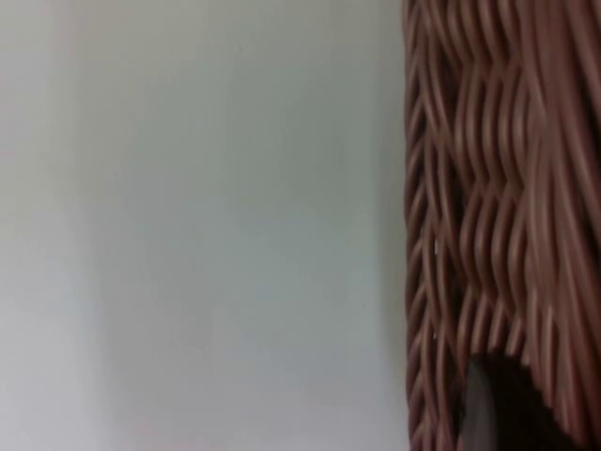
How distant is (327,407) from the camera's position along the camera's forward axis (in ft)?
0.904

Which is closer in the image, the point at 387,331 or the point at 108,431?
the point at 108,431

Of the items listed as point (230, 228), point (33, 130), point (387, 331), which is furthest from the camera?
point (387, 331)

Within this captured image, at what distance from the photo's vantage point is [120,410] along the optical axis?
23.8 cm

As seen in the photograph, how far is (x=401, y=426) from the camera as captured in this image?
11.57 inches

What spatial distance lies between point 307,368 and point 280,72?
0.133m

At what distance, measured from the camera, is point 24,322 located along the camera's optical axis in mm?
220

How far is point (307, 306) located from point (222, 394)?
0.054 meters

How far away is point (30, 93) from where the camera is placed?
0.690 ft

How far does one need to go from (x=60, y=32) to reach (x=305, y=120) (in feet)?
0.330

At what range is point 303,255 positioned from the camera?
0.259m

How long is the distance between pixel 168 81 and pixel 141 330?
0.330 ft

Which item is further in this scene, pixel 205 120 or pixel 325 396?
pixel 325 396

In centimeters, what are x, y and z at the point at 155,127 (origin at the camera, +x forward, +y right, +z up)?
(22.8, -5.9, 4.3)

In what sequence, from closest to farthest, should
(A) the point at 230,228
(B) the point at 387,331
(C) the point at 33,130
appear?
(C) the point at 33,130 < (A) the point at 230,228 < (B) the point at 387,331

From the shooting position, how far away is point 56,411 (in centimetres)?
22.8

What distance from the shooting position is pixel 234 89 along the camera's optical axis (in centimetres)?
23.8

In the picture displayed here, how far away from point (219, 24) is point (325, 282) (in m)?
0.119

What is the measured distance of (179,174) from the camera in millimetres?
234

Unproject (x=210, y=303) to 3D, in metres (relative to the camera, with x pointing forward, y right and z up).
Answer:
(0.246, -0.040, -0.029)

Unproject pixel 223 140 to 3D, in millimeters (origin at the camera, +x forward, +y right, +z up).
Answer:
(239, -34, 40)

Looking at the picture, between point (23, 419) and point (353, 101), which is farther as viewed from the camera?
point (353, 101)

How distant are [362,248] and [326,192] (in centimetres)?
3.3
